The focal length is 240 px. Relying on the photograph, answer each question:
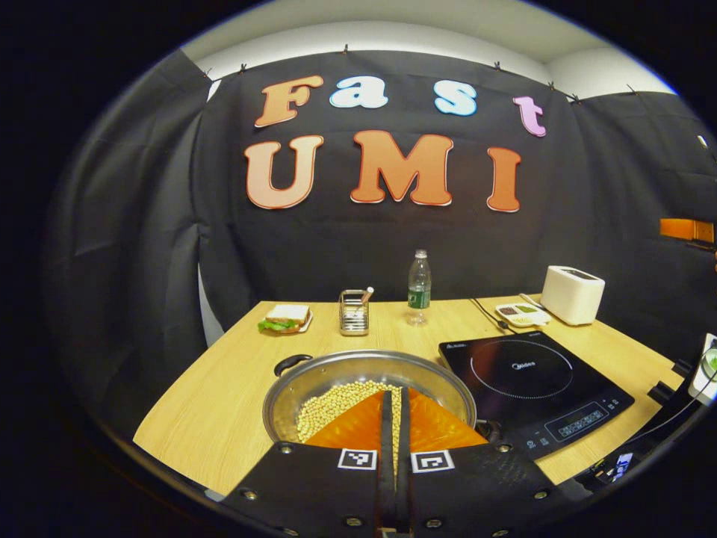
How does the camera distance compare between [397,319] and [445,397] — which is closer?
[445,397]

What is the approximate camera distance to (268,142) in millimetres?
746

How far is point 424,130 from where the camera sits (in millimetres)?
725

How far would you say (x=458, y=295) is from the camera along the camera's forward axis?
2.930 feet

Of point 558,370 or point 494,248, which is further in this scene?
point 494,248

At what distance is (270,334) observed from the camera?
60.0 centimetres

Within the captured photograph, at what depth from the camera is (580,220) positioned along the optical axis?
775 mm

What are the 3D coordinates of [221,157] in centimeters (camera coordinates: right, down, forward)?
(-57.8, -50.8, 75.3)

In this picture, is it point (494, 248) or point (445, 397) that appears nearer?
point (445, 397)

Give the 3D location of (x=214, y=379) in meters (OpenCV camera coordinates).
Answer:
(-0.312, 0.253, 0.381)

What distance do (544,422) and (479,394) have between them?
0.401 feet

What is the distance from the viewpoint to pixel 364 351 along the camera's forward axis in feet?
1.227

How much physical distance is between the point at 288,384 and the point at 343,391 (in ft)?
0.311

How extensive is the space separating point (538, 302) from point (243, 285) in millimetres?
1192

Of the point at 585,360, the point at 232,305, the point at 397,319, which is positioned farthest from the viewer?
the point at 232,305

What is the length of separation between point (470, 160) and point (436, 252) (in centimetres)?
43.8

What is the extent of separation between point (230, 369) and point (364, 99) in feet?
3.454

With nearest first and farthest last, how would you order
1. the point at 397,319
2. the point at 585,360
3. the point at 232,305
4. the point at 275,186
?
1. the point at 585,360
2. the point at 397,319
3. the point at 275,186
4. the point at 232,305

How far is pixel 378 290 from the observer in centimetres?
89.0

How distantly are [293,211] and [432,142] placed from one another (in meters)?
0.578

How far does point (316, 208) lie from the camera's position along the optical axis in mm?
812

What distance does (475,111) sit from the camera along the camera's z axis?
688 millimetres

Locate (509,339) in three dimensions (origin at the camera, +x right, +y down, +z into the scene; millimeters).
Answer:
(322, 175, 419)
